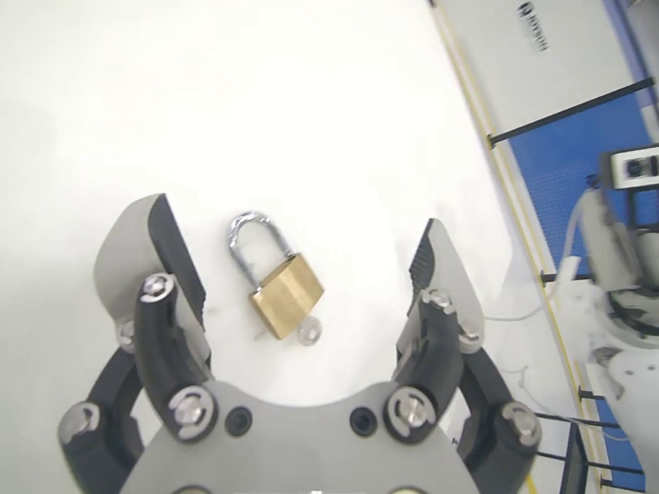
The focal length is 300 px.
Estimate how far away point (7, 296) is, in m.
0.111
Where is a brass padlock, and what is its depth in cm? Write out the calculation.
Location: (283, 299)
Edge pixels: (237, 216), (303, 321)
Size in pixels = √((303 − 237)² + (321 − 216)²) = 124 px
Physical size ≈ 7.8 cm
Distance = focal length × physical size / size in pixels = 300 × 7.8 / 124 = 18.9 cm
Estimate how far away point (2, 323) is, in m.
0.108
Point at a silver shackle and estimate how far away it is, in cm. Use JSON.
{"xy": [250, 217], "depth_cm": 18.8}
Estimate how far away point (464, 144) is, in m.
0.478
